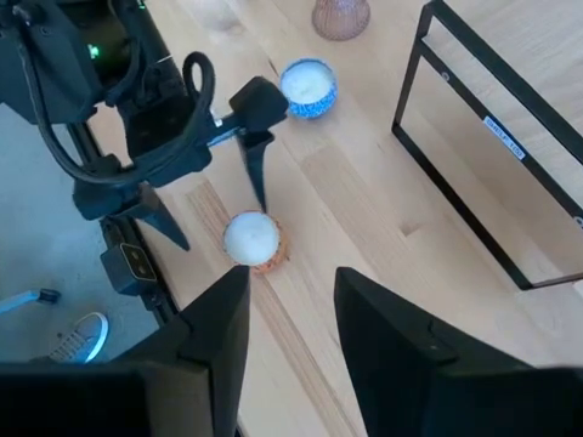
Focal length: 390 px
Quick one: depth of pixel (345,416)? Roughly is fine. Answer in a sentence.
It's about 37 centimeters away.
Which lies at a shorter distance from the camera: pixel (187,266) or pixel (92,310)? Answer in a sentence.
It looks like pixel (187,266) is nearer.
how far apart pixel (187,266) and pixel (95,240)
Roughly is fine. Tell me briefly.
Around 107 centimeters, point to point.
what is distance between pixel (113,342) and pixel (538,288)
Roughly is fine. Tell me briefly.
Straight line: 122 centimeters.
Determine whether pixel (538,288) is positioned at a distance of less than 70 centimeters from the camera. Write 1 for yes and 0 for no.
1
